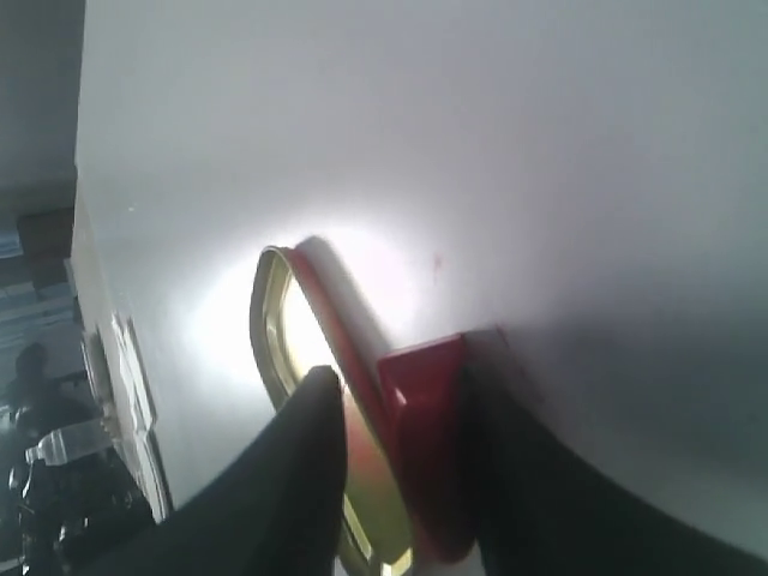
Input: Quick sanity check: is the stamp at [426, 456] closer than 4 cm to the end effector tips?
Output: yes
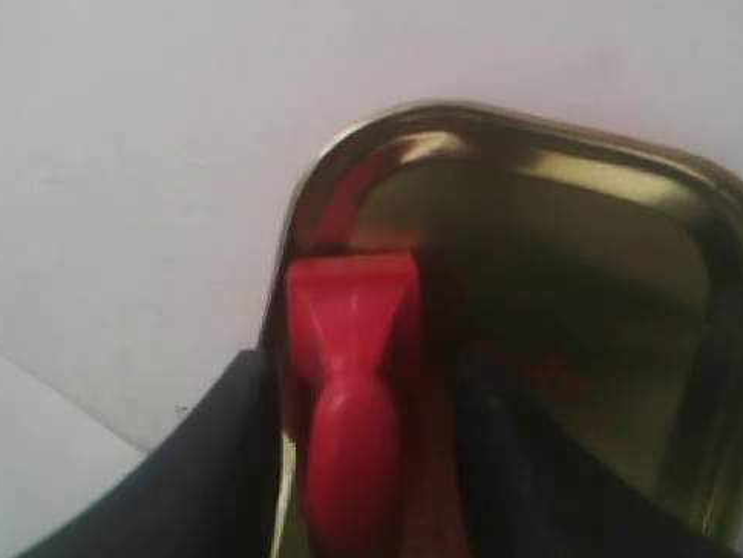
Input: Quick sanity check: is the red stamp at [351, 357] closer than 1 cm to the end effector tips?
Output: no
